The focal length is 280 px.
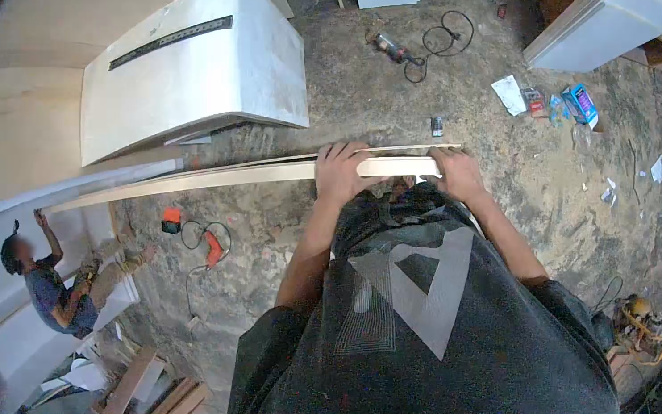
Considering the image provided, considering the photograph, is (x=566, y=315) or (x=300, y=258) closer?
(x=566, y=315)

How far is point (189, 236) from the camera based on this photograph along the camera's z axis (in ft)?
5.402

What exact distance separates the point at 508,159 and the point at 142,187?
1657mm

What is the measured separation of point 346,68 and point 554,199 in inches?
52.32

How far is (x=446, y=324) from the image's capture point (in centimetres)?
21.2

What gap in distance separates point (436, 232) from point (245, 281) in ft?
4.878

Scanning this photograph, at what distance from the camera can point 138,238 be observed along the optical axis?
1.745 meters

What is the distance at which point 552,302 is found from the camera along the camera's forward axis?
25.5 centimetres

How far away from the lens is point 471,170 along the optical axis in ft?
1.481

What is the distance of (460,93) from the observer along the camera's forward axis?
1172 millimetres

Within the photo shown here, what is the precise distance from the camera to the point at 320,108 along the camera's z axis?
131.7 cm

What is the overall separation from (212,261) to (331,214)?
142.6 cm

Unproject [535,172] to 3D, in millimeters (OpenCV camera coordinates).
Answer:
(1073, -207, 1157)

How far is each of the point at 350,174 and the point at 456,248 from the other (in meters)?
0.244

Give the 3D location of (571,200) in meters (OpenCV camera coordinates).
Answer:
(1.349, -0.063, 1.111)

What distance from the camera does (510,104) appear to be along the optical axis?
1.112 meters

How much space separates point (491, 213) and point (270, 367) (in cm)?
41.7

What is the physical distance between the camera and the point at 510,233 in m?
0.389

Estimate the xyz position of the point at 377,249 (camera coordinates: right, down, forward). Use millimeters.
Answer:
(68, 61, 392)
